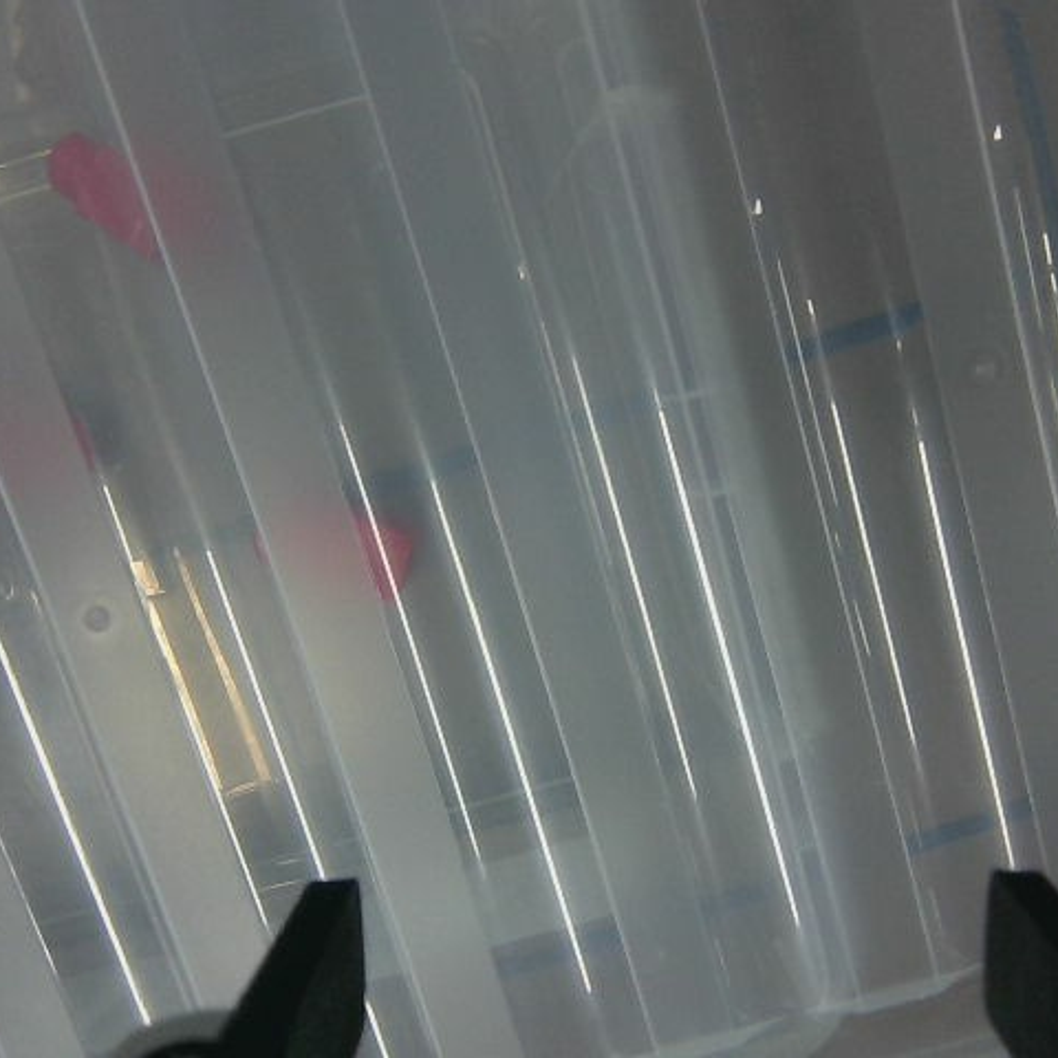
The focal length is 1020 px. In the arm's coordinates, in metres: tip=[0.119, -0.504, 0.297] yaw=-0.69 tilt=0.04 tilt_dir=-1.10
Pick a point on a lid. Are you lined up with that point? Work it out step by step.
Lid: at (655, 554)
Spot straight below the gripper: (599, 587)
Gap right in the picture ≈ 0.026 m
Gap up in the picture ≈ 0.015 m
Picture right, in the arm's axes = (cos(yaw), sin(yaw)) = (cos(-0.69), sin(-0.69)) = (0.771, -0.637)
Picture up, in the arm's axes = (-sin(yaw), cos(yaw)) = (0.637, 0.771)
Move = gap right * picture right + gap up * picture up = 0.026 * (0.771, -0.637) + 0.015 * (0.637, 0.771) = (0.030, -0.005) m
Target = tip + move = (0.119, -0.504) + (0.030, -0.005) = (0.149, -0.509) m
Distance to move = sqrt(0.030^2 + (-0.005)^2) = 0.030 m
Lined up (within 0.02 m)? 0.030 >= 0.02, so no
